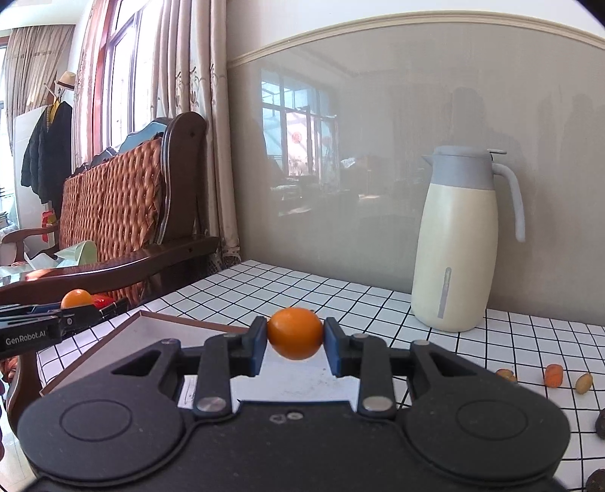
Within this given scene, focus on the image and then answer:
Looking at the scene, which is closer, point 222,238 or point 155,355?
point 155,355

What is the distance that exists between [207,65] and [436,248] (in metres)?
0.729

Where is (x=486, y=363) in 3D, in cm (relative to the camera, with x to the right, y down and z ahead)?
(25.6, 14.3, 29.6)

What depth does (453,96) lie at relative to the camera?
390 mm

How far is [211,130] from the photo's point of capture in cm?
67.1

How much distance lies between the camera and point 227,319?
45.1 cm

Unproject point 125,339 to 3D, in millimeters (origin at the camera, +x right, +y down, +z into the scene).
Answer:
(-242, 117, 336)

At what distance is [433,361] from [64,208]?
2.074 meters

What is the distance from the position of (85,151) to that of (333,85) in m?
1.810

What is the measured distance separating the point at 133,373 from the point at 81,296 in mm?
194

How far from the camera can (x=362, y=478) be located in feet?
0.118

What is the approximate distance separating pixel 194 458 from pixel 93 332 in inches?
19.11

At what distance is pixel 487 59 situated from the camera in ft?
1.064

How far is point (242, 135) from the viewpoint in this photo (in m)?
0.688

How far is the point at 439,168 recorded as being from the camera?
35.1 cm

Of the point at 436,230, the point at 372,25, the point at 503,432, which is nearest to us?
the point at 503,432

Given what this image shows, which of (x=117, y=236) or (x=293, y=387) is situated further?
(x=117, y=236)

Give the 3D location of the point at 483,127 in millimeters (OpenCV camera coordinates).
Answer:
(330, -228, 378)

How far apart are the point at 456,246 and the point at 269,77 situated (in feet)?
1.881

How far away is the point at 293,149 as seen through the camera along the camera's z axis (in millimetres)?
616

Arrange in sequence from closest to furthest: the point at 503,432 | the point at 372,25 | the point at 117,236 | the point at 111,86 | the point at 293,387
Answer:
the point at 503,432
the point at 293,387
the point at 372,25
the point at 117,236
the point at 111,86

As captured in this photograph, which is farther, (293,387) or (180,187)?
(180,187)

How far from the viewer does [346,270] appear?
617 mm
